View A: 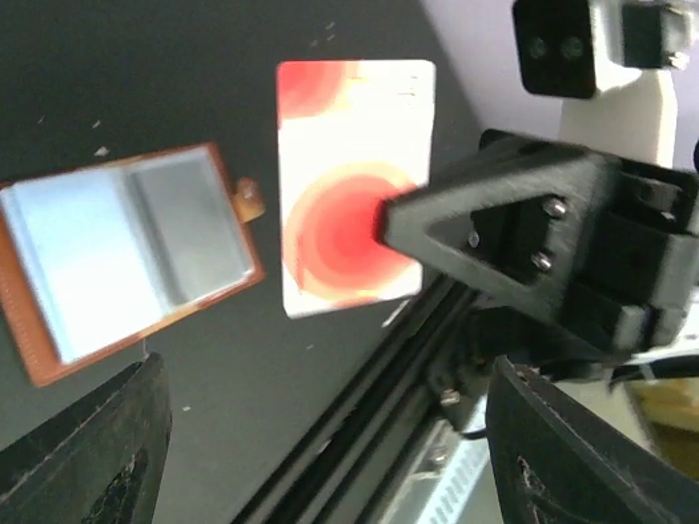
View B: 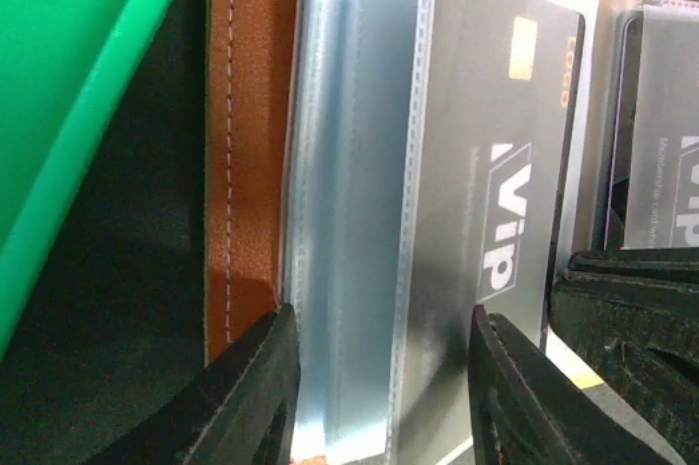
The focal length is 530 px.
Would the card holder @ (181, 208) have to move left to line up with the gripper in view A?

no

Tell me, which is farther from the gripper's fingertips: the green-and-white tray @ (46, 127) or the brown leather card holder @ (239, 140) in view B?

the green-and-white tray

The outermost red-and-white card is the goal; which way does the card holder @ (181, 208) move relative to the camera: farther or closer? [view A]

closer

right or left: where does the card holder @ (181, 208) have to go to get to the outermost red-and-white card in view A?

right

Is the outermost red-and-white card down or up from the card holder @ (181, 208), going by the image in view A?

up

